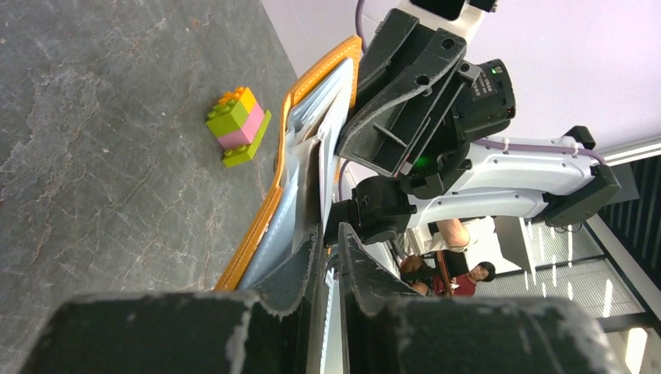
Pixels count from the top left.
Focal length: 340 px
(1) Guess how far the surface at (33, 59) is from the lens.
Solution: Close to 19.9 cm.
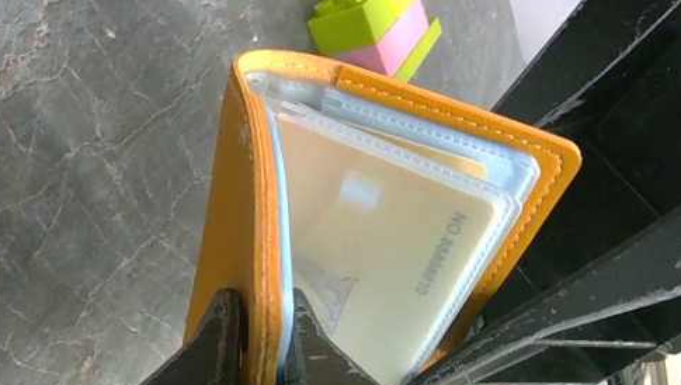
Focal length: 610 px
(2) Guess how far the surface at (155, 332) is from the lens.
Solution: Close to 20.5 cm.
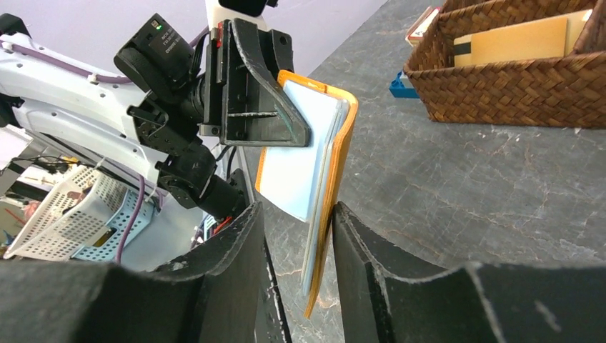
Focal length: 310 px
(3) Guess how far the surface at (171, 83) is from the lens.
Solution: Close to 31.7 cm.
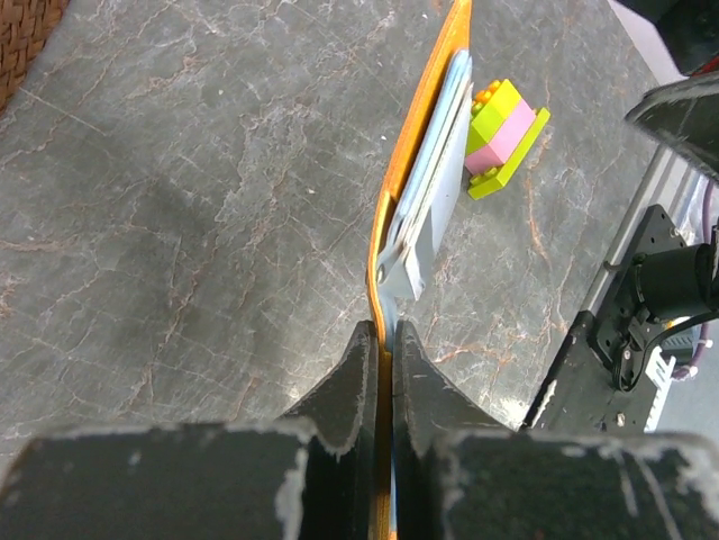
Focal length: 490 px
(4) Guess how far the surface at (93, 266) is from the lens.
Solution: Close to 23.7 cm.
